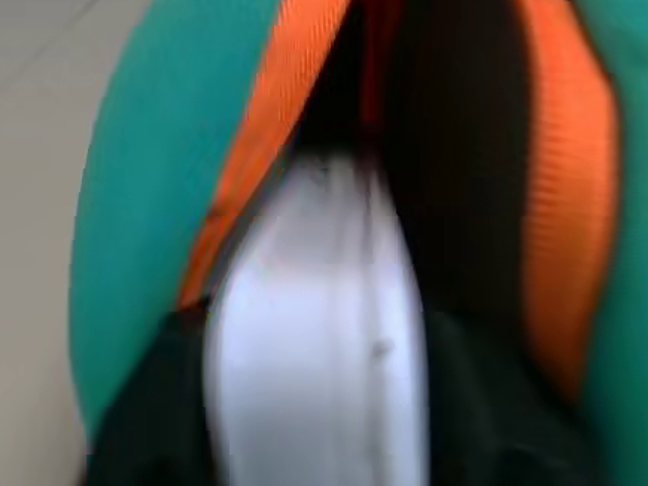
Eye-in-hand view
i need the depth for the spot at column 630, row 434
I need it in mm. Format: JSON
Answer: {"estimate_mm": 86}
Compute the depth of the spot at column 149, row 471 in camera coordinates. I need it in mm. Format: JSON
Answer: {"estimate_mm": 72}
Determine whether the spot at column 630, row 364 is located at a distance greater than 40 millimeters from the camera. Format: JSON
Answer: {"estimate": true}
